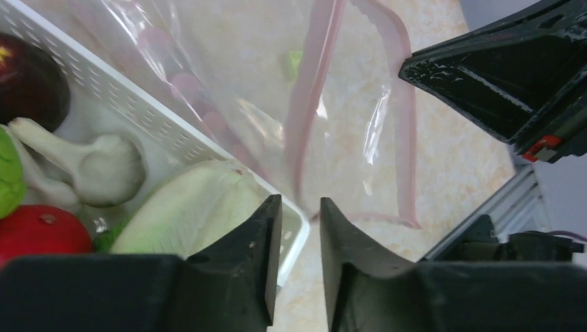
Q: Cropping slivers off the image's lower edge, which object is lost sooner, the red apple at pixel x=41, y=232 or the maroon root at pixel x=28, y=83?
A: the red apple
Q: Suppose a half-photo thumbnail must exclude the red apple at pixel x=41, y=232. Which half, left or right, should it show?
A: right
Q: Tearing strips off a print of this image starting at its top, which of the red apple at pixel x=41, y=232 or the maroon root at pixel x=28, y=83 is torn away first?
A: the maroon root
